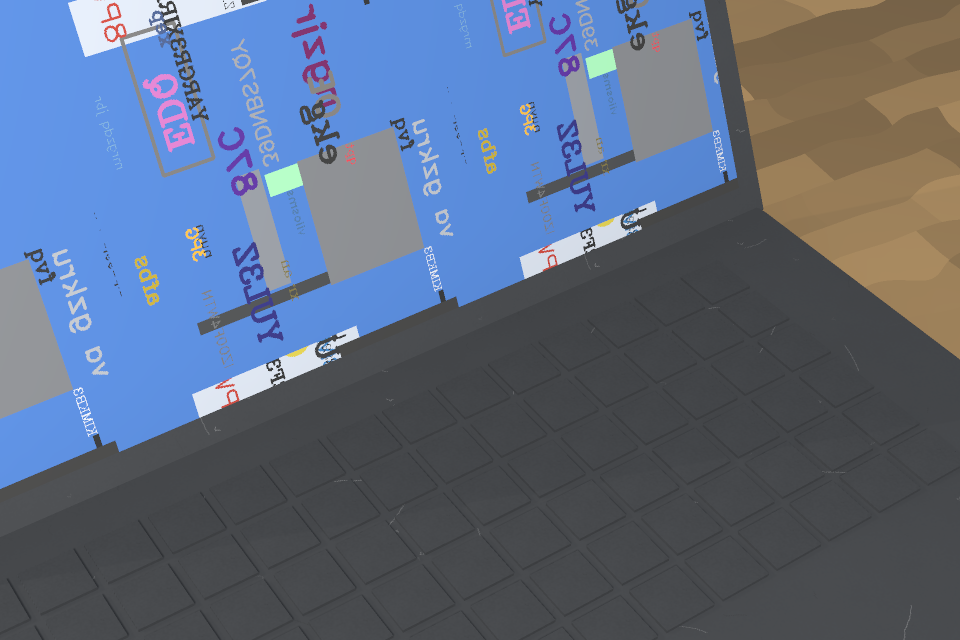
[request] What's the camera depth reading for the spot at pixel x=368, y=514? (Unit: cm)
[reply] 45.5
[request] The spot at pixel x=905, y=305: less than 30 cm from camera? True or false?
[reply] False.
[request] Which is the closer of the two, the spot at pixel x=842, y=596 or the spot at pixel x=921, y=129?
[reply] spot at pixel x=842, y=596
